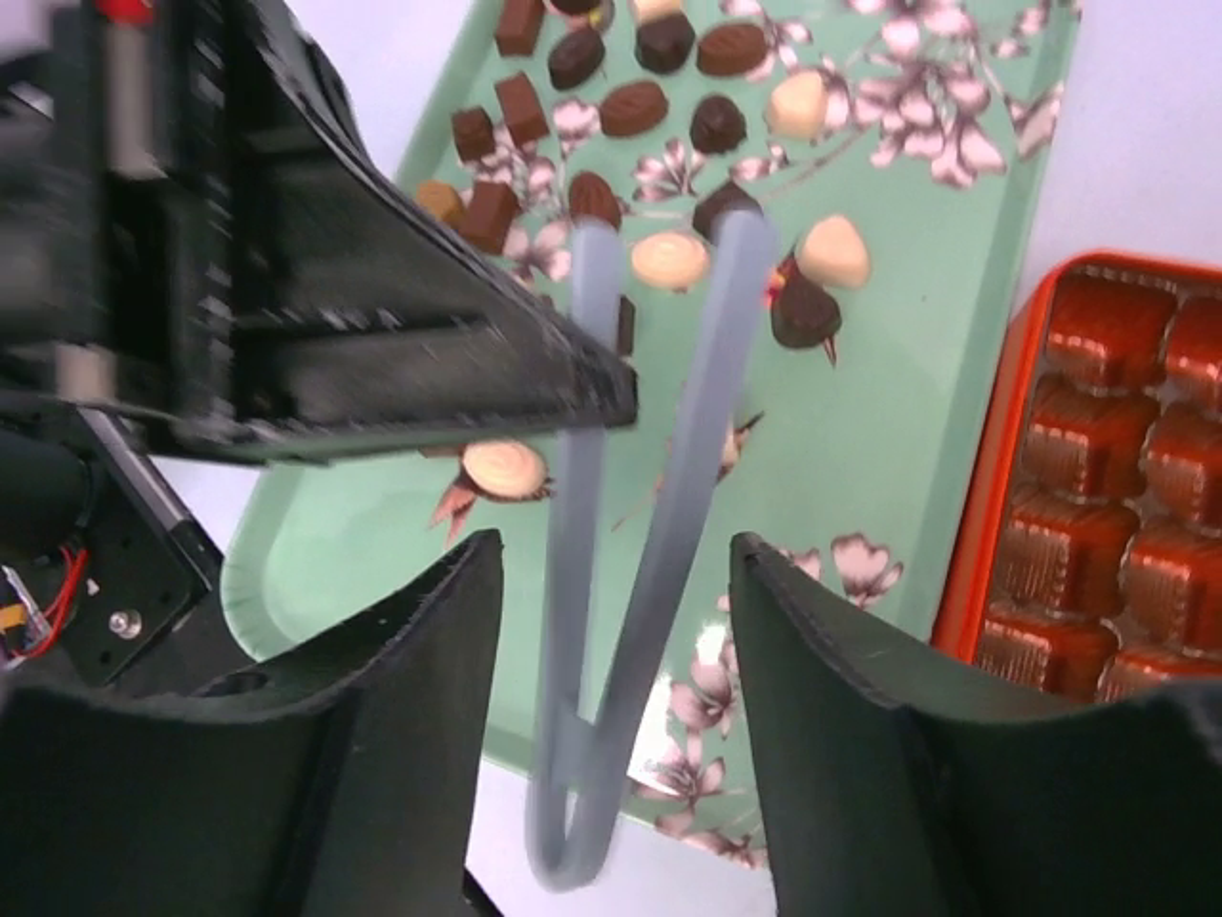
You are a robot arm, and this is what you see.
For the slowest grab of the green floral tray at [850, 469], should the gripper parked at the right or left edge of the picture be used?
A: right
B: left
B
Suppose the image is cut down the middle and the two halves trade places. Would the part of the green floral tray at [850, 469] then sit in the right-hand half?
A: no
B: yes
A
